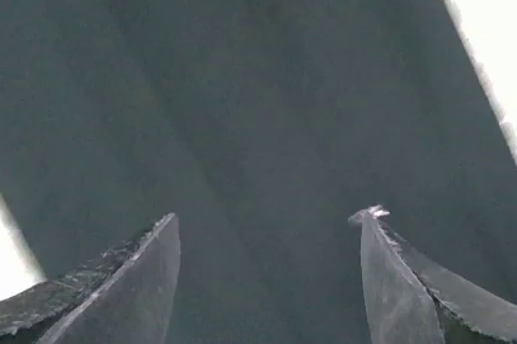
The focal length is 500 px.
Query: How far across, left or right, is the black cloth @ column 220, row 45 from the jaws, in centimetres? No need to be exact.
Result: left: 3 centimeters
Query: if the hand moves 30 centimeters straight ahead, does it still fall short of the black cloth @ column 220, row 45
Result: no
